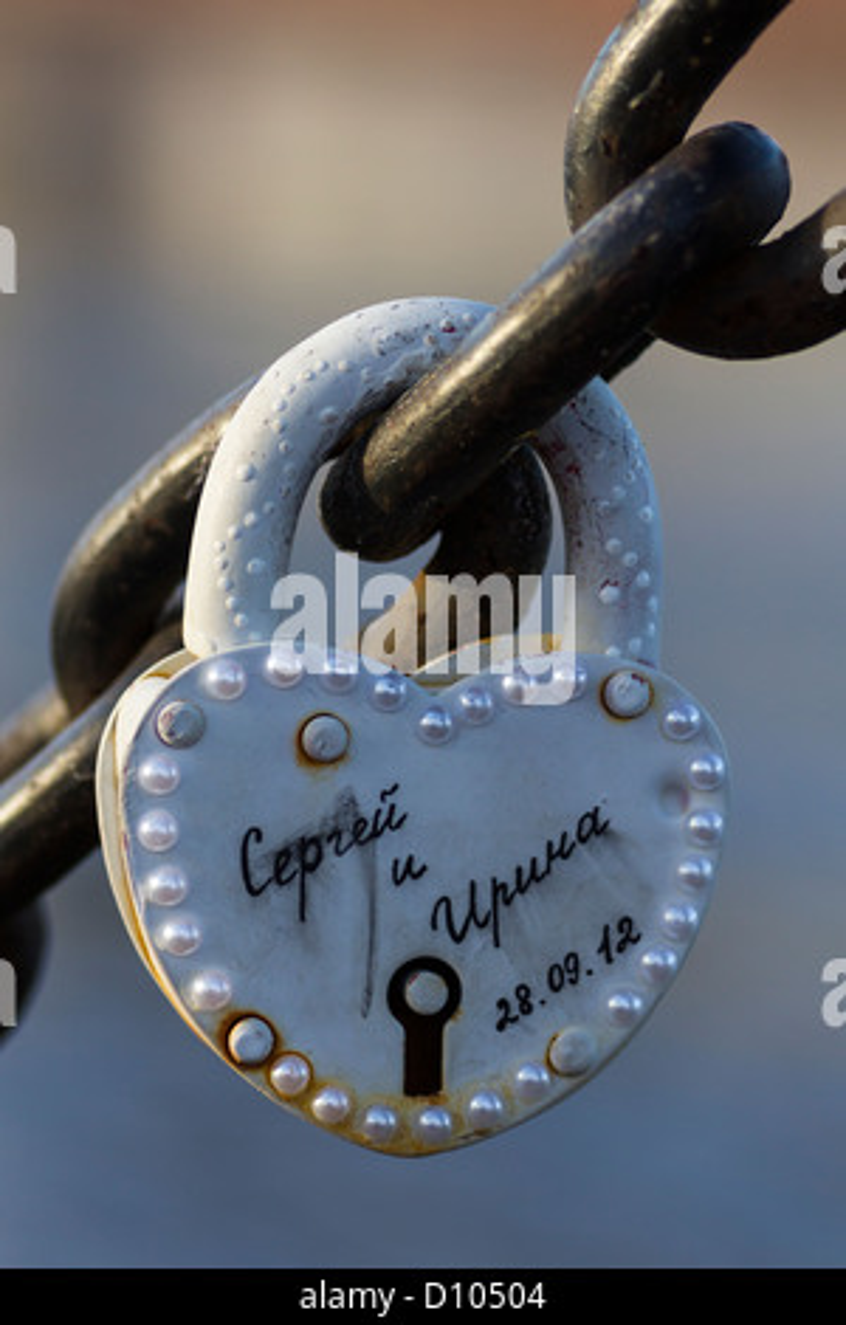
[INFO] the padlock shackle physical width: 6.0 centimetres.
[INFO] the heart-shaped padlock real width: 8.4 centimetres.
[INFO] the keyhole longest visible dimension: 1.8 centimetres.
